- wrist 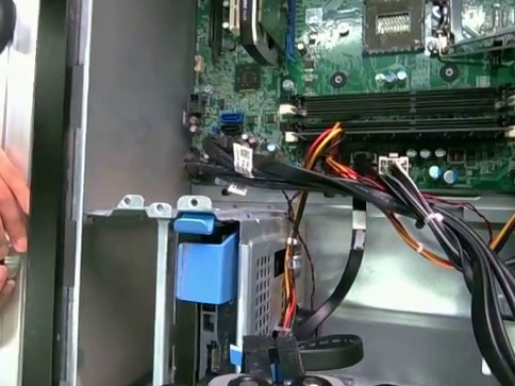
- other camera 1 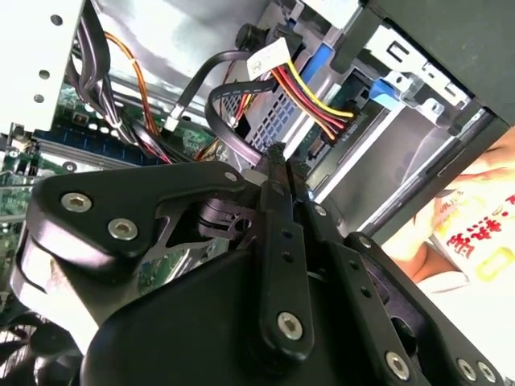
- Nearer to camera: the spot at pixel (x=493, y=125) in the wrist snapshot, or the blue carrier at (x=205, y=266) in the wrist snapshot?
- Looks like the blue carrier at (x=205, y=266) in the wrist snapshot.
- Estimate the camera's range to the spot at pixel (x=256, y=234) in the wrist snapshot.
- The depth is 8.6 in.
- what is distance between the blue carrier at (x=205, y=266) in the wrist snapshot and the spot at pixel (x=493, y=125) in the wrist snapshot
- Around 8.1 in, point to point.
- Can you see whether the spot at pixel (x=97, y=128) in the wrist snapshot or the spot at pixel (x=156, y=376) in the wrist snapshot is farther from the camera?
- The spot at pixel (x=97, y=128) in the wrist snapshot.
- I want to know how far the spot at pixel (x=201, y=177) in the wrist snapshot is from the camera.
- 13.2 in.
